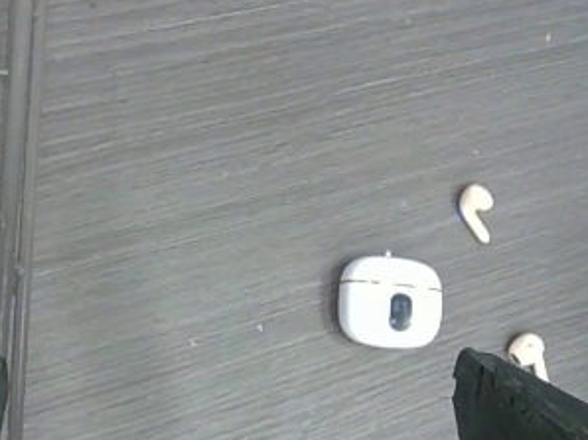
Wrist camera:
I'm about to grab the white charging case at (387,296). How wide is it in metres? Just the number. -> 0.05
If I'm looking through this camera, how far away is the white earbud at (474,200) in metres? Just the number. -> 0.41
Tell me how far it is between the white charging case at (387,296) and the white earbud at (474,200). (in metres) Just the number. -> 0.08
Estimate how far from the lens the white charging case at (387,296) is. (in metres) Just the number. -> 0.37
